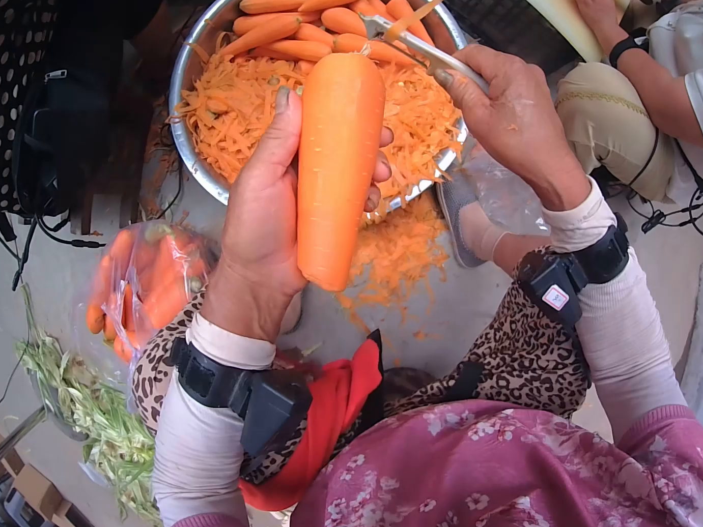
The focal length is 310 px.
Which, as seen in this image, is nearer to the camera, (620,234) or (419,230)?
(620,234)

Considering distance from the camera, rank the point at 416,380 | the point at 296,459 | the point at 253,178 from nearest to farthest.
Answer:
the point at 253,178 → the point at 296,459 → the point at 416,380

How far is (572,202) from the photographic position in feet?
0.545

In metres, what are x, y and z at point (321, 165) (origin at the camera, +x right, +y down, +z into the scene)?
(-0.016, -0.051, 0.157)

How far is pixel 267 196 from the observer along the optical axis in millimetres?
152

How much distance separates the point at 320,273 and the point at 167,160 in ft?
2.023

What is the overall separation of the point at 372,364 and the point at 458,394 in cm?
12.6

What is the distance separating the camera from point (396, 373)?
2.163 feet

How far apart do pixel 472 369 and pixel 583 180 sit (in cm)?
32.3

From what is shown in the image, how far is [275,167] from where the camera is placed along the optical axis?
15.5 centimetres

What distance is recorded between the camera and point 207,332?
177 millimetres

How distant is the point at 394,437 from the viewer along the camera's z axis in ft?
0.881

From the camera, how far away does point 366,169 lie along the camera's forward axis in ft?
0.542

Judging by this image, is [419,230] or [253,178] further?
[419,230]

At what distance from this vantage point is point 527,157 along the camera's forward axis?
169 millimetres

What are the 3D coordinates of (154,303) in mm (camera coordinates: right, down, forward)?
(-323, 68, 435)

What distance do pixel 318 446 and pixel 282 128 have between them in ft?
1.017

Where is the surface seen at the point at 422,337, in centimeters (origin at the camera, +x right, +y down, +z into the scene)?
(15.7, 16.8, 68.2)

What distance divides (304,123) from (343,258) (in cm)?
7.7

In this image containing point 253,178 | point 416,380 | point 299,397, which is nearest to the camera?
point 253,178

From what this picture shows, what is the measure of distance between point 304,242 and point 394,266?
495mm

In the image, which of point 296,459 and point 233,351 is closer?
point 233,351

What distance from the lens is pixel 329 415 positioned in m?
0.328
